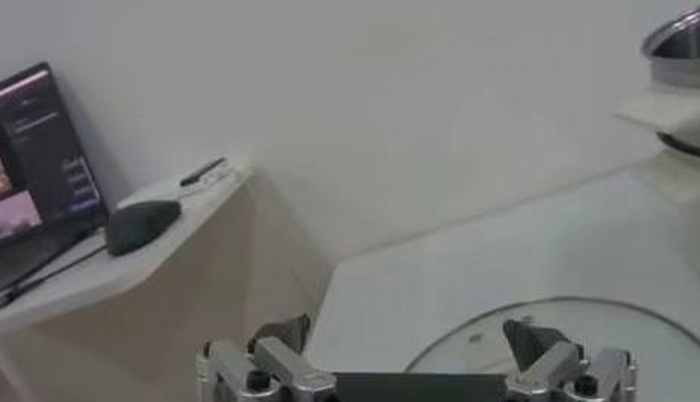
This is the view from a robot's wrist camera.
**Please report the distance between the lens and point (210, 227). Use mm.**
Approx. 846 mm.

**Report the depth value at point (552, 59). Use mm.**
Approx. 658 mm.

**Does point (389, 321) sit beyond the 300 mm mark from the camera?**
Yes.

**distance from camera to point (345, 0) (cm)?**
Approx. 68.1 cm.

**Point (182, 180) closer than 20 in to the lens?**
No.

